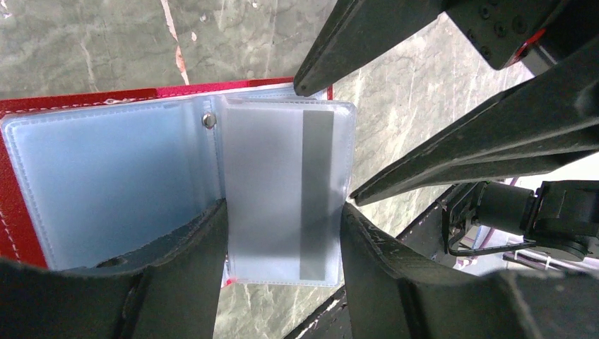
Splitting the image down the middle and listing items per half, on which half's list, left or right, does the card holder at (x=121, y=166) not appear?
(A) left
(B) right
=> (B) right
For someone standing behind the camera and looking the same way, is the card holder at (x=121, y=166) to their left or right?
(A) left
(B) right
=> (A) left
